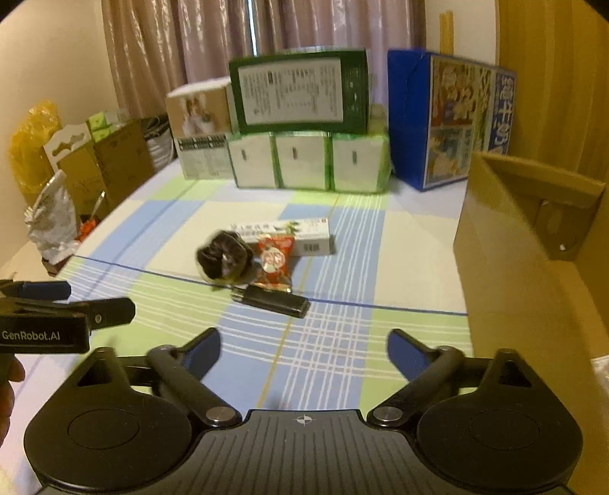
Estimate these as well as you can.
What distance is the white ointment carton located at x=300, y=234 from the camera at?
about 318mm
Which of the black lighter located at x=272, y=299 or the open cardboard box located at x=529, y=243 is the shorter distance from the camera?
the open cardboard box
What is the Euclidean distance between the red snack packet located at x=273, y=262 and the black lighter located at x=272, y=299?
about 41mm
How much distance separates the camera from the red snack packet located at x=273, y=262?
about 298mm
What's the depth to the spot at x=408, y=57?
about 308mm
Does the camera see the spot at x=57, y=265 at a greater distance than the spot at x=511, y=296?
yes
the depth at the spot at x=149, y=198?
about 495mm
